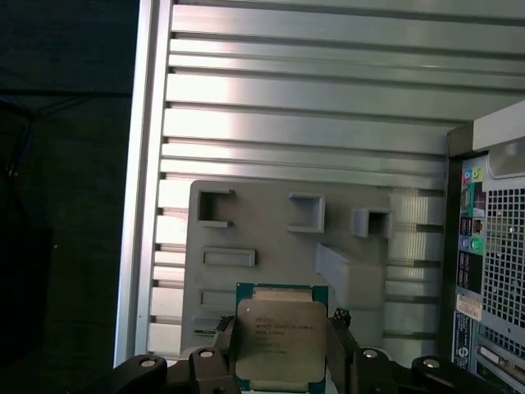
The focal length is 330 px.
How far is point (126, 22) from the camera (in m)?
1.208
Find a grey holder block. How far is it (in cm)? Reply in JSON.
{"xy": [369, 222], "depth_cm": 34.6}
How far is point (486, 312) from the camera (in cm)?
29.3
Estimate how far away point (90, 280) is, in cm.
116.6
